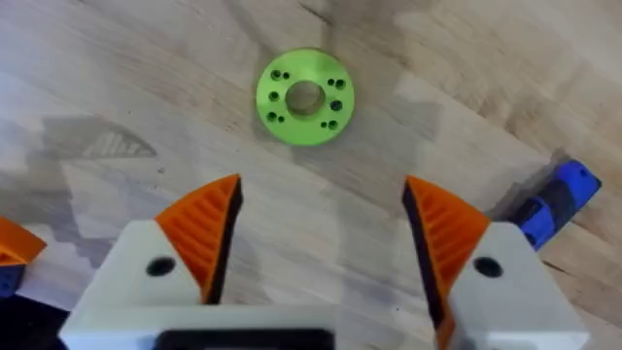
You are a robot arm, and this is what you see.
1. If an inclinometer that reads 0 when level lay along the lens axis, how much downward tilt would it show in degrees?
64°.
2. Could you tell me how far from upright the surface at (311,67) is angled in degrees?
85°.
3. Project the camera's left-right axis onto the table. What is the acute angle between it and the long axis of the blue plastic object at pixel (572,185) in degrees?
53°.
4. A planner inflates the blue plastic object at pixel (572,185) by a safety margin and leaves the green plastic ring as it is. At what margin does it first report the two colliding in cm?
21 centimeters.
